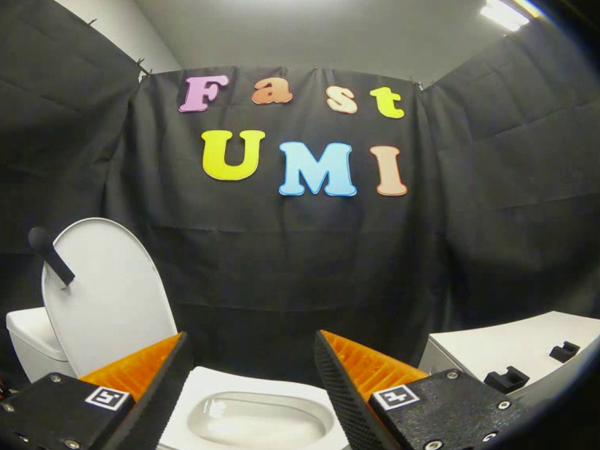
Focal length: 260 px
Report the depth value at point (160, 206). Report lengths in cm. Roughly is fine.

106 cm

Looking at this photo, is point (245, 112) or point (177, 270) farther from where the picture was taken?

Point (245, 112)

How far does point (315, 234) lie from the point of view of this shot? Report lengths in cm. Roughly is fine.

110 cm

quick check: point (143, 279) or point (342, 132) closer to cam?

Point (143, 279)

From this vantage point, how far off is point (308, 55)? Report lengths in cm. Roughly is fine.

207 cm

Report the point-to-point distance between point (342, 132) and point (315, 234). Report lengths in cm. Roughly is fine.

59 cm

